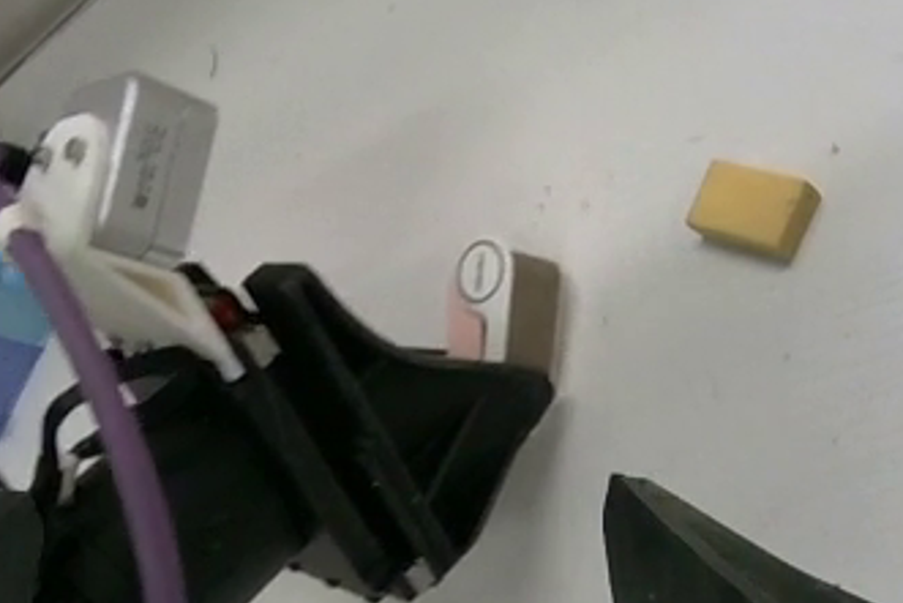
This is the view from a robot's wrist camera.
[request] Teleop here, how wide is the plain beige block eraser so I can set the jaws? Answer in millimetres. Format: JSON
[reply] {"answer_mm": 33}
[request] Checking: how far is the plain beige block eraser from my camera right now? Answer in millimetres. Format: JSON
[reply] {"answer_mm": 319}
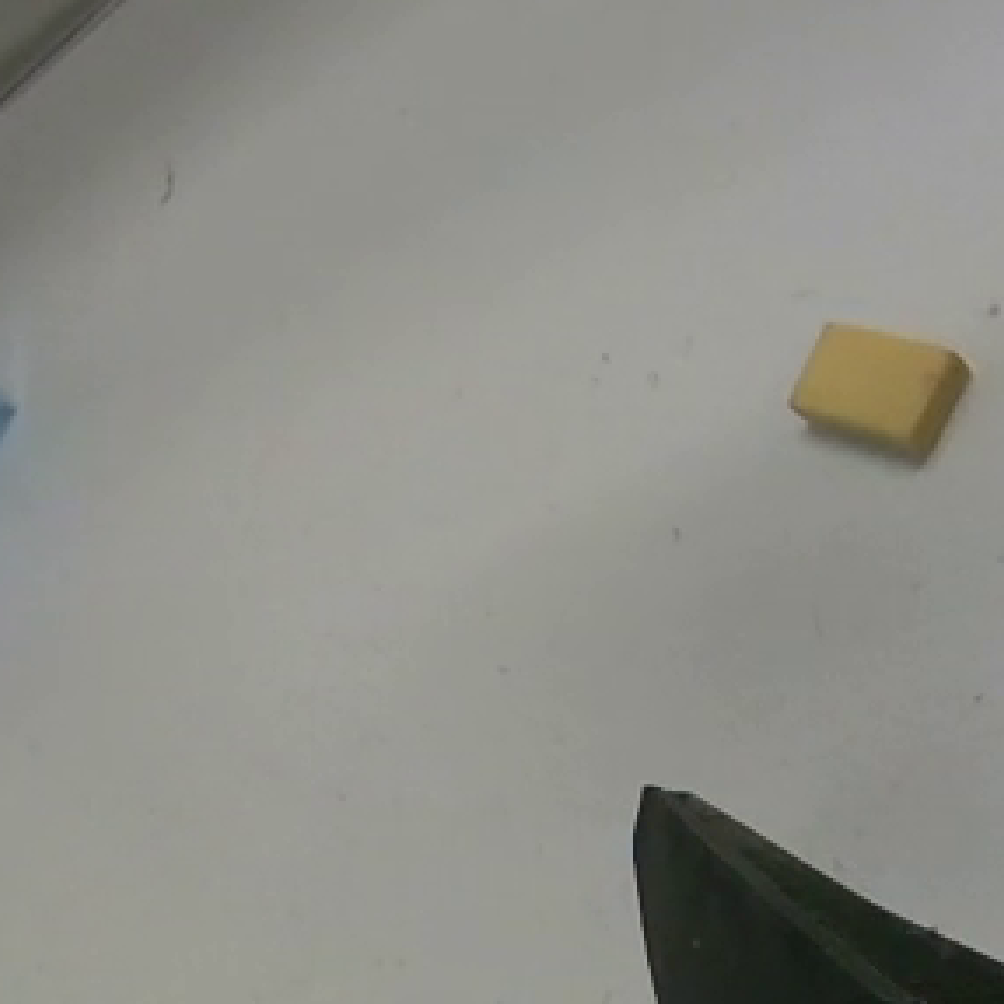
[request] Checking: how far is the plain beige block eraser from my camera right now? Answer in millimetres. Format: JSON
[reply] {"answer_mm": 307}
